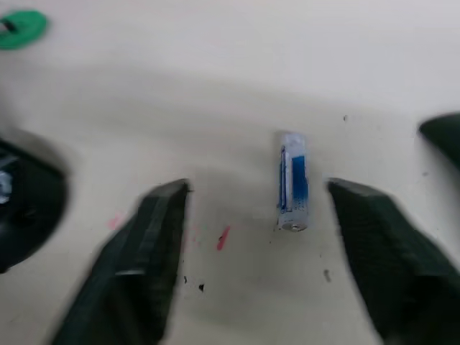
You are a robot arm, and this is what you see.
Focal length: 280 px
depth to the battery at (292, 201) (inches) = 5.0
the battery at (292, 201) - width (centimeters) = 1.3
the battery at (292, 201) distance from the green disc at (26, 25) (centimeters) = 24.5
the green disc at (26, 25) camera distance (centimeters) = 21.7
